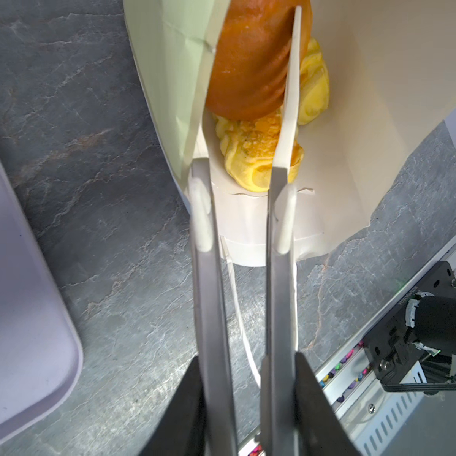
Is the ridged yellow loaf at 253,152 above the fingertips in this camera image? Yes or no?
Yes.
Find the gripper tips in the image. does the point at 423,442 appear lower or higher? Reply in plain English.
In the image, the point at 423,442 appears lower than the gripper tips.
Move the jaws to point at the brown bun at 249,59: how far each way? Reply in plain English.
5 mm right and 100 mm up, roughly.
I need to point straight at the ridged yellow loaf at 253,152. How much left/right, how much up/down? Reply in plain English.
Roughly 9 mm right and 50 mm up.
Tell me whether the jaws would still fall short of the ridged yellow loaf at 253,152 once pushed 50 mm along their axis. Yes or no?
Yes.
